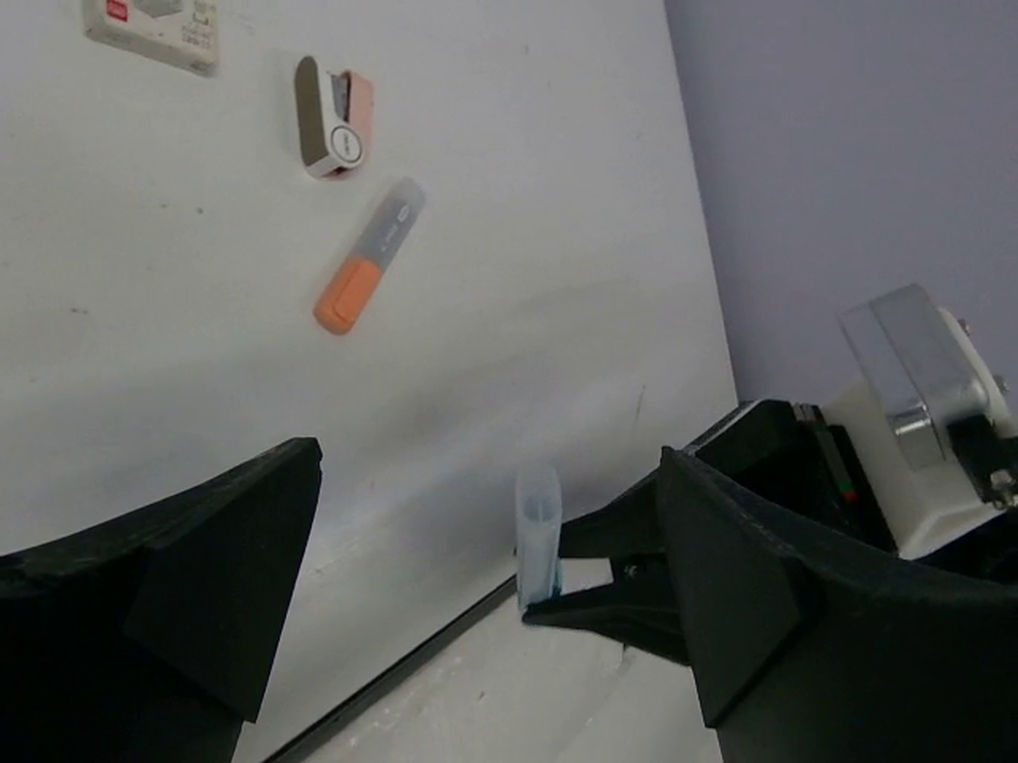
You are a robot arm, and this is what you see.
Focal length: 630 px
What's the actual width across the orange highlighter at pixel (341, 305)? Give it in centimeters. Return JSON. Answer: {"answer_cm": 2.2}
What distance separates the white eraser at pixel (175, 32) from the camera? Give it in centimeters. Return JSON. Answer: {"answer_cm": 29.6}
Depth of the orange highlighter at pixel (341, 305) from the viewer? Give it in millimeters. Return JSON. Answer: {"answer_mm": 355}
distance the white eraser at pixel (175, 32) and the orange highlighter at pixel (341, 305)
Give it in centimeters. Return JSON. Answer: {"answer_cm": 15.2}
